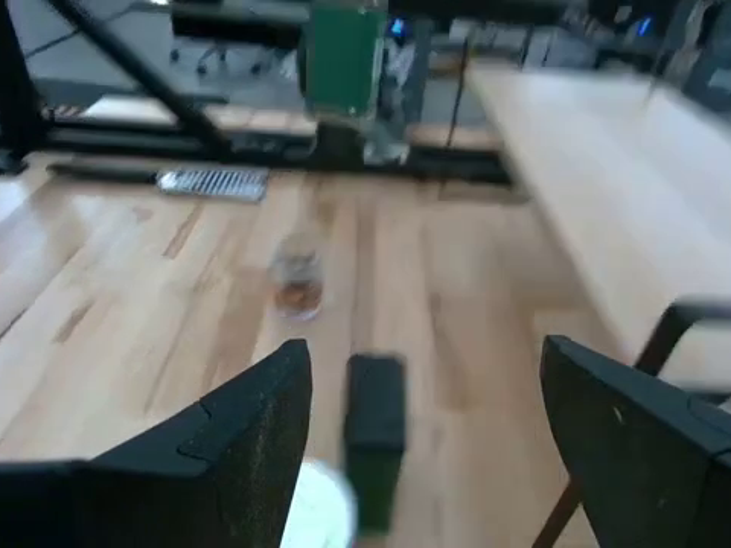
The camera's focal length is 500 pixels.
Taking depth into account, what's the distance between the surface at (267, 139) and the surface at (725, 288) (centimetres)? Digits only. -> 52.4
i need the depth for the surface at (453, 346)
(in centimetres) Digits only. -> 38.6
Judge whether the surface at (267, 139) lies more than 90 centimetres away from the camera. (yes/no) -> no
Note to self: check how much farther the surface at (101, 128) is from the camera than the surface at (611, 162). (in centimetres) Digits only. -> 29.7
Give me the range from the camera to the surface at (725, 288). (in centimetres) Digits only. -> 21.9
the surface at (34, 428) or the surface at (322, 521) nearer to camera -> surface at (322, 521)
